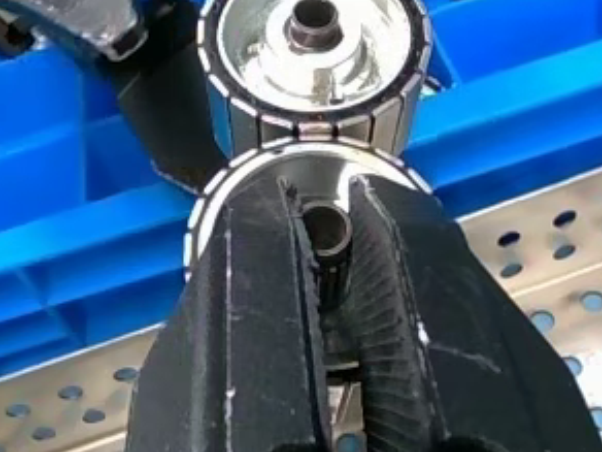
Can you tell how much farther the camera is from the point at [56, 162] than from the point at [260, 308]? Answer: 17.9 cm
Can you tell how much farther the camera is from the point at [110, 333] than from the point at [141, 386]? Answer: 15.1 cm
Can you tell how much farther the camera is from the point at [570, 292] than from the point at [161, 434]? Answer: 16.0 cm
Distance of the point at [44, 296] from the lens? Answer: 20.4 cm
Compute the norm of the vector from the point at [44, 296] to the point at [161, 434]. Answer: 15.0 cm
